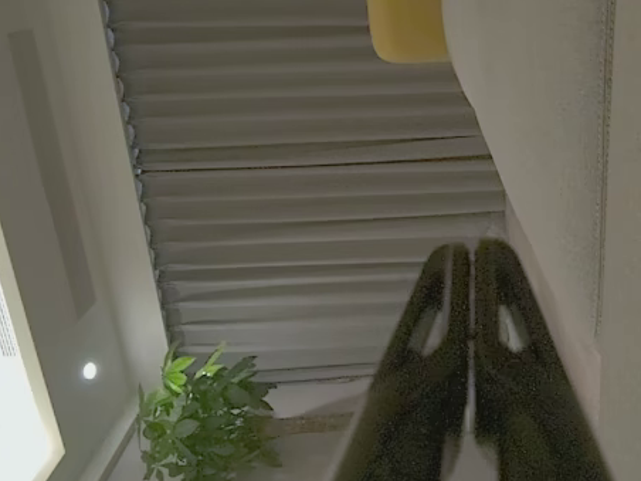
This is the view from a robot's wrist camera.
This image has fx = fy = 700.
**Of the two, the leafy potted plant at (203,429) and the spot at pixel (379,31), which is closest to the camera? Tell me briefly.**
The spot at pixel (379,31) is closer to the camera.

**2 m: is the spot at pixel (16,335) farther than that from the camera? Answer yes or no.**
yes

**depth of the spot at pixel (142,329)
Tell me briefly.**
Around 4.43 m.

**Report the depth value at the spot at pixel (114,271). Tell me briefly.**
The spot at pixel (114,271) sits about 4.30 m away.

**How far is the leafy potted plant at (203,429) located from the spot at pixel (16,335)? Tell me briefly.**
Looks like 0.94 m.

